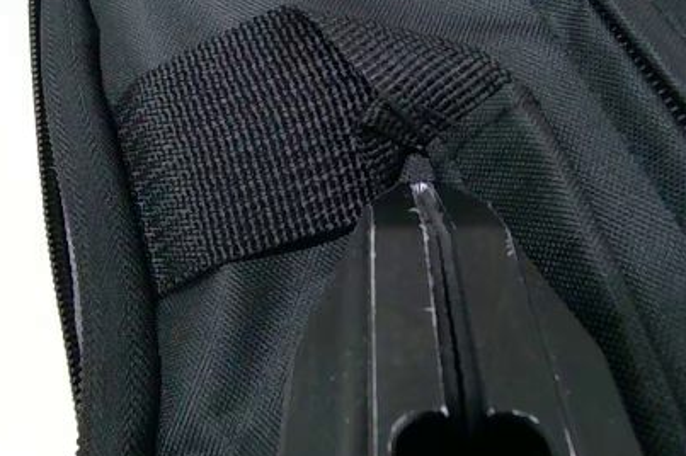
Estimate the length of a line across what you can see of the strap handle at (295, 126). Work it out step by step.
Actual size ≈ 6.6 cm
Endpoints: (130, 183), (491, 59)
Apparent size = √((491 − 130)² + (183 − 59)²) = 382 px
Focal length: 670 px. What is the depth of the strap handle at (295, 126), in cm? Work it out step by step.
Depth = focal length × actual size / apparent size = 670 × 6.6 / 382 = 11.6 cm
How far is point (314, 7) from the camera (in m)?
0.123
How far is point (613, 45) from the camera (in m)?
0.105
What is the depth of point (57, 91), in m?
0.131
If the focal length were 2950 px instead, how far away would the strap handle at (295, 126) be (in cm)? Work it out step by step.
Depth = focal length × actual size / apparent size = 2950 × 6.6 / 382 = 51.0 cm
